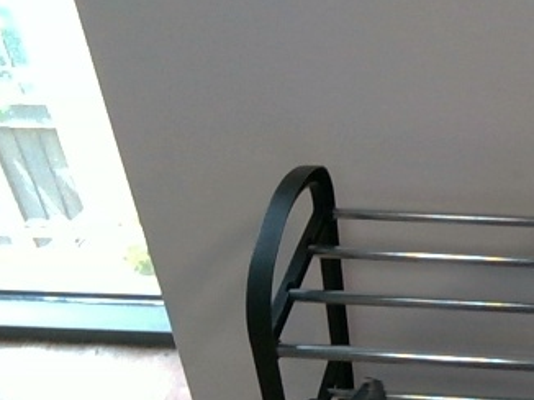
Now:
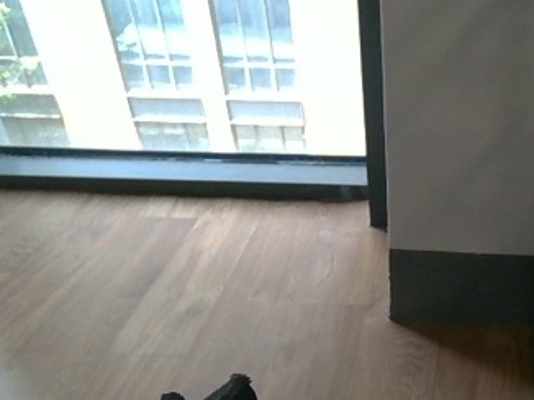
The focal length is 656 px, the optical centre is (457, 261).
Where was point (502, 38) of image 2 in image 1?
hidden
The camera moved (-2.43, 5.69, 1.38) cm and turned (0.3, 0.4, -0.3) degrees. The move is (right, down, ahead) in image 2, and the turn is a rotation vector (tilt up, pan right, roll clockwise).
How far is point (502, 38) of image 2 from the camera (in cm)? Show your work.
Match in image 1: hidden, so can't triangulate
Estimated depth ≈ 64.6 cm
